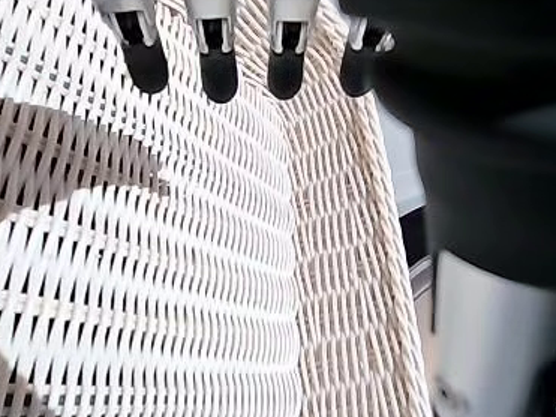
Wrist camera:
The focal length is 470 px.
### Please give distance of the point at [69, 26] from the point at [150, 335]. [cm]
11.8 centimetres

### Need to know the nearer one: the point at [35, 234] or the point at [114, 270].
the point at [35, 234]

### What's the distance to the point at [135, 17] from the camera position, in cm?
11.3 centimetres

